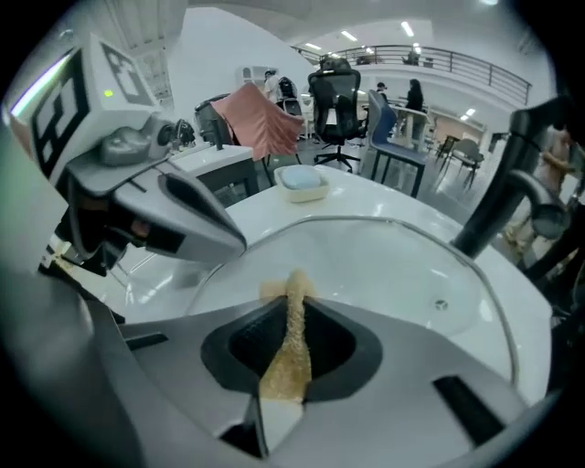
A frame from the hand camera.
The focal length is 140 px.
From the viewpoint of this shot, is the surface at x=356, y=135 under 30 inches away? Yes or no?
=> No.
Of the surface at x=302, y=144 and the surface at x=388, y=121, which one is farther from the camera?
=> surface at x=302, y=144
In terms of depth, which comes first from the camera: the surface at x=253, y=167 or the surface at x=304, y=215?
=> surface at x=304, y=215
